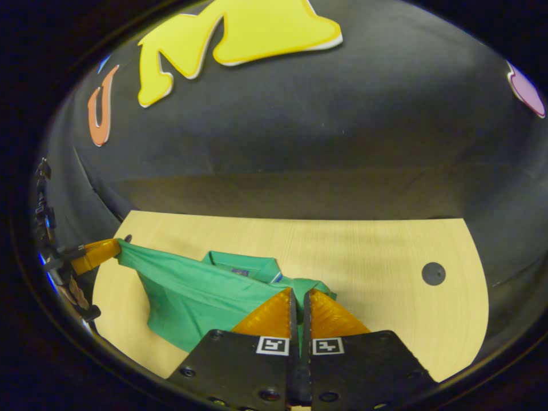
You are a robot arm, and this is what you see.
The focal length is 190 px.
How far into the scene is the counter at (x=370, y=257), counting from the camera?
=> 0.291 meters
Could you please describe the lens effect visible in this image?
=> Wide-angle fisheye distortion with dark edges
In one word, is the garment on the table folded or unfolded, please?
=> Unfolded
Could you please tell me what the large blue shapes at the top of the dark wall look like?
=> The large shapes at the top of the dark wall are actually yellow, and they look like cut-out letters.
